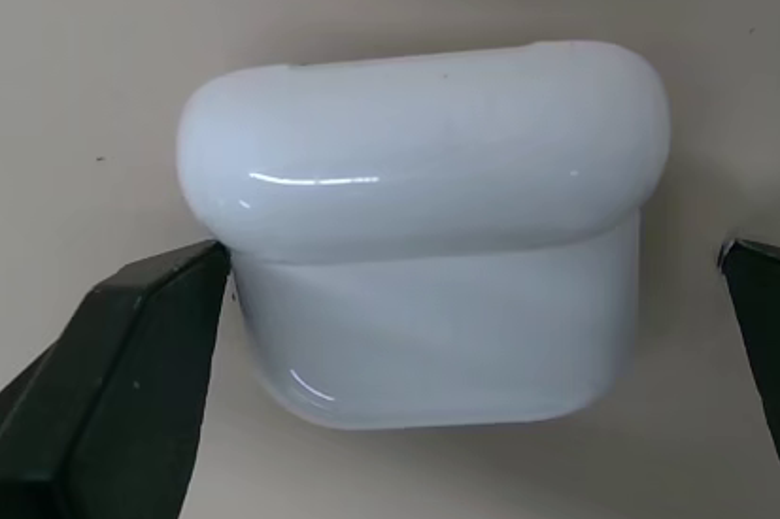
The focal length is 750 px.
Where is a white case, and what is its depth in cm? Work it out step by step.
Pixel: (423, 255)
Endpoints: (233, 257), (638, 223)
Apparent span = sqrt((638 - 233)^2 + (257 - 223)^2) = 406 px
Physical span: about 4.7 cm
Distance = focal length * physical span / apparent span = 750 * 4.7 / 406 = 8.7 cm
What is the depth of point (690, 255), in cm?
9.8
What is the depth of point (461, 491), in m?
0.102
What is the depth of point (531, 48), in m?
0.082
